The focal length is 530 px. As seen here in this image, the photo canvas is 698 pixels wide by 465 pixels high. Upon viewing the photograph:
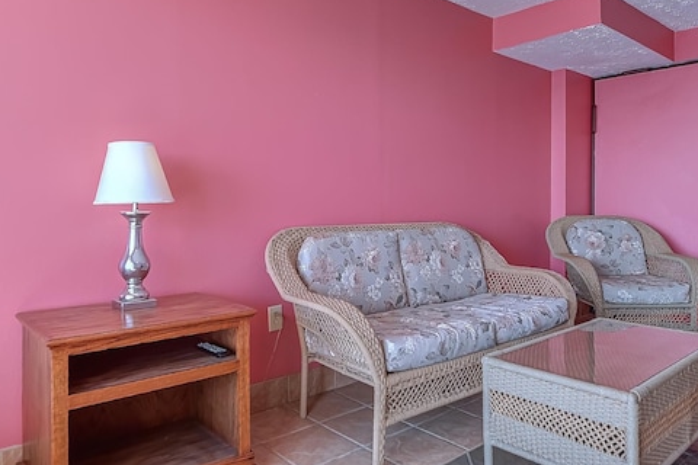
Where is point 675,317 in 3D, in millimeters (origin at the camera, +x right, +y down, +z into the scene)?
(1952, 507, 3173)

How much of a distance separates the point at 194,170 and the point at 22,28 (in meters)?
0.76

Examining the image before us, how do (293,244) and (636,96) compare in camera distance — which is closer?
(293,244)

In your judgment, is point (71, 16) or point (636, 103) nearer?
point (71, 16)

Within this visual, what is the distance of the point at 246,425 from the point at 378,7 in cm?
220

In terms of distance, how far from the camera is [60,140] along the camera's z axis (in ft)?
6.07

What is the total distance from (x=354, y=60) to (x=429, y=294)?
50.1 inches

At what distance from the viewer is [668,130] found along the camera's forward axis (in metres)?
3.97

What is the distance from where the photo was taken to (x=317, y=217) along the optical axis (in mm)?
2637

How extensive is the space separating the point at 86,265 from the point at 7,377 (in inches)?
17.1

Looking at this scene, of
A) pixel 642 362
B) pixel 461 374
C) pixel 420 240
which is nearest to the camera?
pixel 642 362

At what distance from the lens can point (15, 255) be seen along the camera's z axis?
69.9 inches

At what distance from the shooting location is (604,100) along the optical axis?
428 cm

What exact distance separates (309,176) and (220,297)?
0.76 metres

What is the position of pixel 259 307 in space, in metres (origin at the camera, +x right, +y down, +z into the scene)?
(-0.41, 0.34, 2.45)

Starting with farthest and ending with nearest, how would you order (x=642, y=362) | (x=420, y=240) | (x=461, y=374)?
1. (x=420, y=240)
2. (x=461, y=374)
3. (x=642, y=362)

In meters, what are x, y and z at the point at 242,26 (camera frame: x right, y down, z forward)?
(-0.47, -0.91, 2.30)

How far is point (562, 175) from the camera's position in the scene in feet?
13.4

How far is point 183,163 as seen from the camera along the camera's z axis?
215 cm

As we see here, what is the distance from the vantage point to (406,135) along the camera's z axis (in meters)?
3.04

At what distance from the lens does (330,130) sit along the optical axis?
266cm

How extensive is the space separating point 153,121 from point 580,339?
6.15 ft

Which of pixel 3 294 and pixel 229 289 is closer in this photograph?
pixel 3 294
